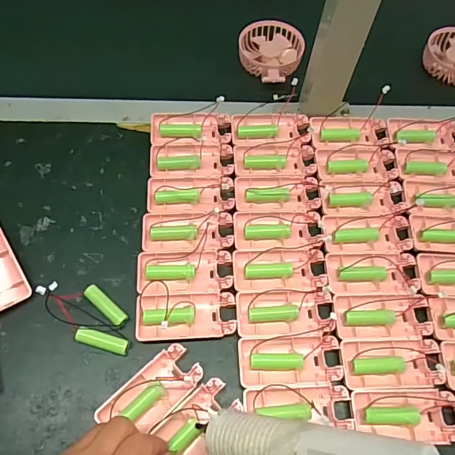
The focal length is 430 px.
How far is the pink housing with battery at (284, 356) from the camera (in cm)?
40.6
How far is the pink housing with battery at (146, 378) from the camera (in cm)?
38.3
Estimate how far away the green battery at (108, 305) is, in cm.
42.5
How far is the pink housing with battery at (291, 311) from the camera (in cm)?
43.3
